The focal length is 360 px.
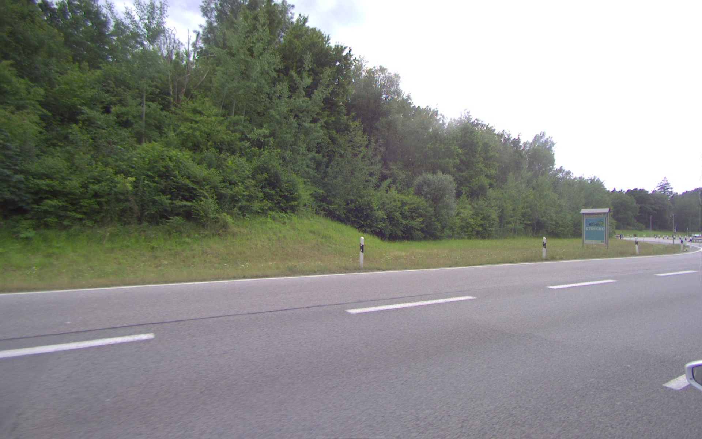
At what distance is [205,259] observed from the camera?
1255 centimetres

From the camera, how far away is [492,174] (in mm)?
55089

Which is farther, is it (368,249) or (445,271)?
(368,249)

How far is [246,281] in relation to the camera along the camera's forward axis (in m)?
8.55

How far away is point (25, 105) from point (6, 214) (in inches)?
177

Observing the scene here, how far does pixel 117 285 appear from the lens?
7.66 m

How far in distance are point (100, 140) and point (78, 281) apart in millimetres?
8448

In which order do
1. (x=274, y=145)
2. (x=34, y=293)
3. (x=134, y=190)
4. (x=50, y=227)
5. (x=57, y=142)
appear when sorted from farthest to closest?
1. (x=274, y=145)
2. (x=57, y=142)
3. (x=134, y=190)
4. (x=50, y=227)
5. (x=34, y=293)

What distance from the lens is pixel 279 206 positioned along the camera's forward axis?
19166 mm

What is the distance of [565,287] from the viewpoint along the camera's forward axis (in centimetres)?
835

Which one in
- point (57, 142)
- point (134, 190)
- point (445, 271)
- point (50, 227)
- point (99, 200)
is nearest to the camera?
point (445, 271)

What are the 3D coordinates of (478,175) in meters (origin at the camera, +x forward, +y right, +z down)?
(44.53, 15.37, -5.57)

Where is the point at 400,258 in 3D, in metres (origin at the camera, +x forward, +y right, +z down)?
(16.00, 2.08, 1.54)

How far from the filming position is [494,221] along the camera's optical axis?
137 feet

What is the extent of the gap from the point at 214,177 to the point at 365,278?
902cm

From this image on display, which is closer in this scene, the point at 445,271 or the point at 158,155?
the point at 445,271

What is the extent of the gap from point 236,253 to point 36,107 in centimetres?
908

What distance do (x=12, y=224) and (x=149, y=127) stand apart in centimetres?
779

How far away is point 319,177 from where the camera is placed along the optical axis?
86.0 ft

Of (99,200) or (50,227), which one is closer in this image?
(50,227)

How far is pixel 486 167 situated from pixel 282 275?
42.5 metres

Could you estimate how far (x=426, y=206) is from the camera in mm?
32120

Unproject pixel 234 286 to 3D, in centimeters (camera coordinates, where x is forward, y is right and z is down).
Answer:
(779, -258, 134)
